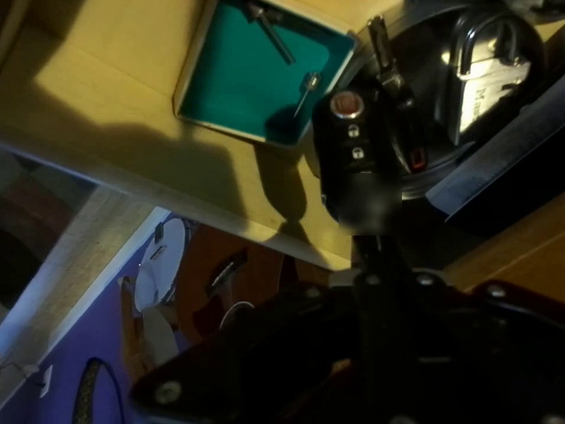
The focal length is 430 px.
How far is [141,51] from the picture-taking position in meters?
0.21

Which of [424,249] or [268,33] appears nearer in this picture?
[268,33]

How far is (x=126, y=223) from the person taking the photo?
171.9 cm

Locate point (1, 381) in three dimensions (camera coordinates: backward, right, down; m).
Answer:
(-2.348, -1.495, 0.906)

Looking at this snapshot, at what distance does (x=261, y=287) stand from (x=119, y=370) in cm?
79.3

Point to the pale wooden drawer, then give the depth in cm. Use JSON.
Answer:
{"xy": [117, 105], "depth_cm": 19.6}

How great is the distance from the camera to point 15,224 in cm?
162.7

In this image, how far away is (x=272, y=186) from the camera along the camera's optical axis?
243 millimetres

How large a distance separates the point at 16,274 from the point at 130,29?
1.98 metres

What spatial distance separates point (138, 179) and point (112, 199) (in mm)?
1543

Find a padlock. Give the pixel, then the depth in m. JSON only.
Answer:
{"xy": [487, 88], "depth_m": 0.241}

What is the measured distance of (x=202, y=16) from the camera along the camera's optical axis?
0.19 metres

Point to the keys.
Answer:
(349, 138)

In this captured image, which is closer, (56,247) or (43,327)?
(56,247)

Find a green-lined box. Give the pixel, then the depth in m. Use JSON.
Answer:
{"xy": [255, 76], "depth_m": 0.221}

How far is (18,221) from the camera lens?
1620mm

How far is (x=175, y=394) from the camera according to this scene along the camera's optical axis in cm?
8.5

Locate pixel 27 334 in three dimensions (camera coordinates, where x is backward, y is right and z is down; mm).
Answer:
(-2191, -1269, 609)

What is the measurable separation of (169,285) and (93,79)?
0.96 meters

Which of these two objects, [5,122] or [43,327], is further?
[43,327]

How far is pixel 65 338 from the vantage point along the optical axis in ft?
6.82
